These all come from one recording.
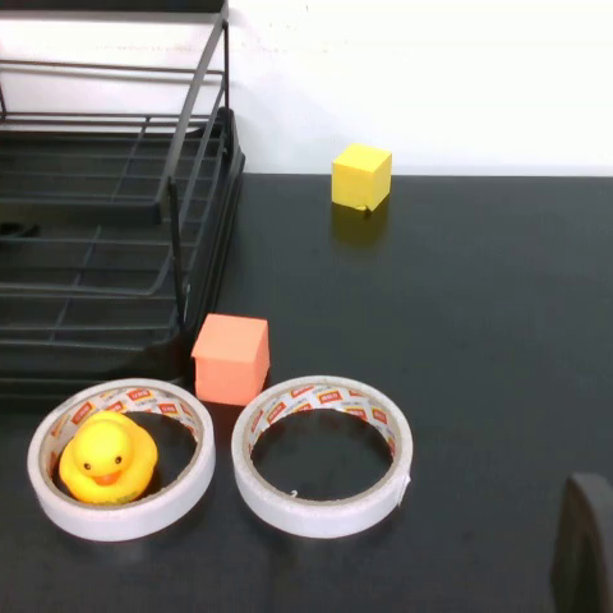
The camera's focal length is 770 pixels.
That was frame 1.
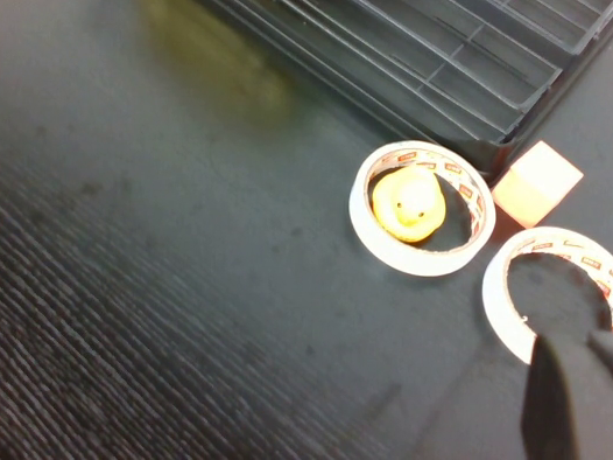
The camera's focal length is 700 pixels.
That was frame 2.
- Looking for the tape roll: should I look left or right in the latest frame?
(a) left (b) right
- b
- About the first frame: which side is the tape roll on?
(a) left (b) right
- a
